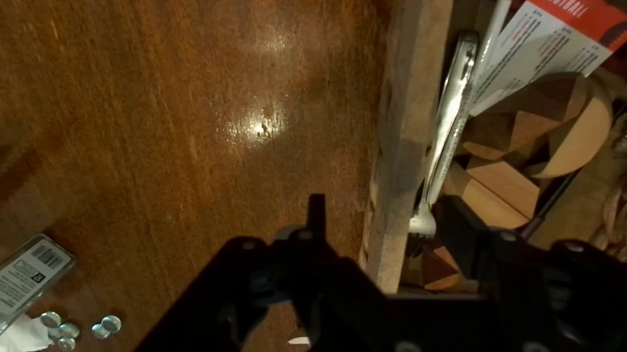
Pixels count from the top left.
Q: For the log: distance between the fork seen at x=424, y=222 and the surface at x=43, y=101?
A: 306mm
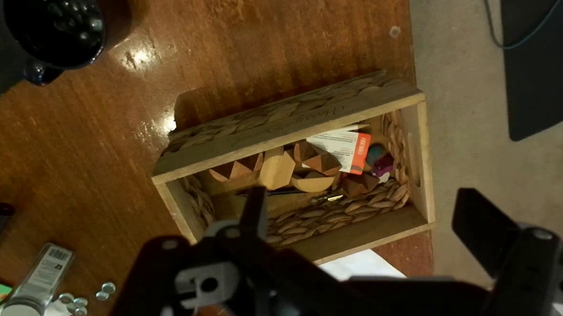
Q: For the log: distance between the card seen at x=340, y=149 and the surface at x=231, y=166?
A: 155mm
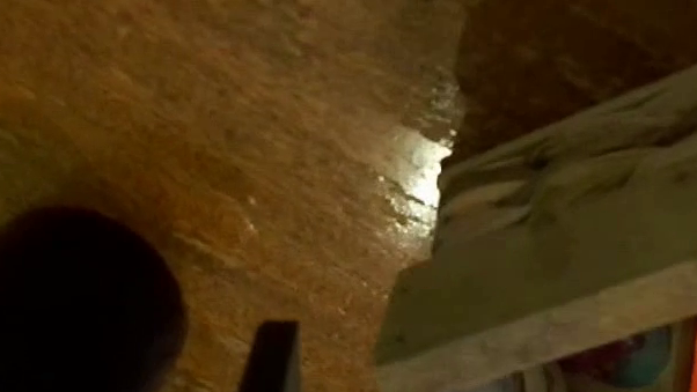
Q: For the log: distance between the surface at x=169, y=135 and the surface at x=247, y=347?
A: 83mm
